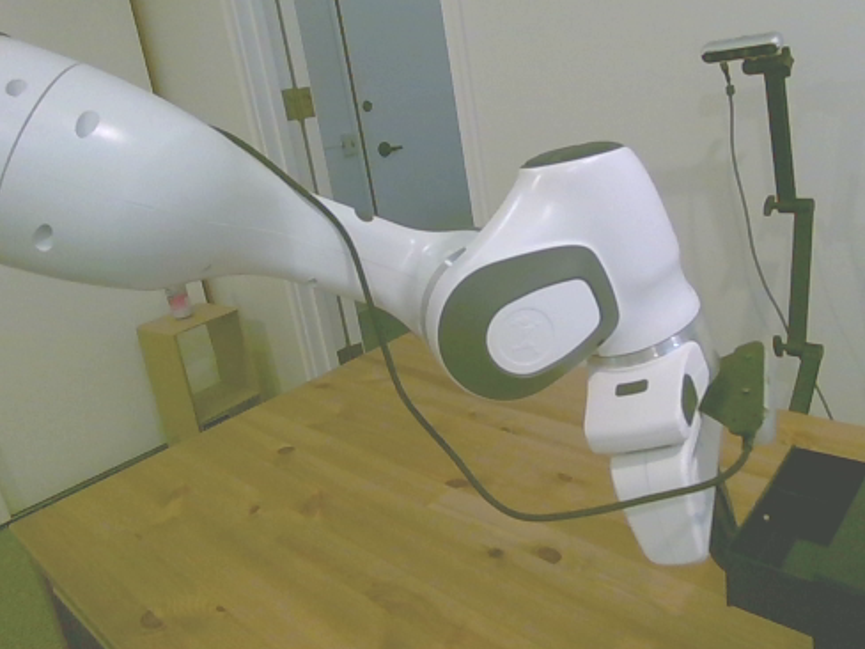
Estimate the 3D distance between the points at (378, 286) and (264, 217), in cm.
9.8
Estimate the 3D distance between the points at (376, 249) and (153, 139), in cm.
18.0
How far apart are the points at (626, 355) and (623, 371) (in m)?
0.012
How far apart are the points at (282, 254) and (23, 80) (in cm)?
17.5
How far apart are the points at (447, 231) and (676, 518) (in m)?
0.254
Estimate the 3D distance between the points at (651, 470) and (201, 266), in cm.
28.3
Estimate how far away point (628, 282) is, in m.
0.429
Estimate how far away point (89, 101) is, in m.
0.325
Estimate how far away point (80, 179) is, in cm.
31.7
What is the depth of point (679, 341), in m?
0.444
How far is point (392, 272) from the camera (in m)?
0.498
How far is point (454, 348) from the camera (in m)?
0.399
